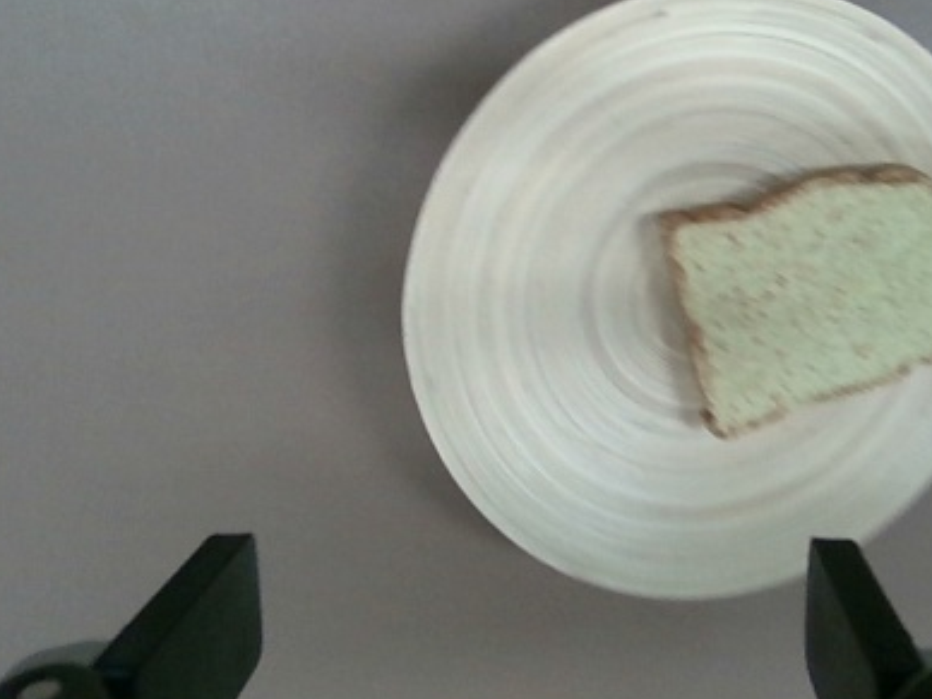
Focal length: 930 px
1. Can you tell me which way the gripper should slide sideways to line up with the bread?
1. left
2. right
2. right
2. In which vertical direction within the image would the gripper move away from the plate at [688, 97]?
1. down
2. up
1. down
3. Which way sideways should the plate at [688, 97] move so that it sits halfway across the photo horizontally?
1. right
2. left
2. left
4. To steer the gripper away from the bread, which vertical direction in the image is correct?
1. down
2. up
1. down
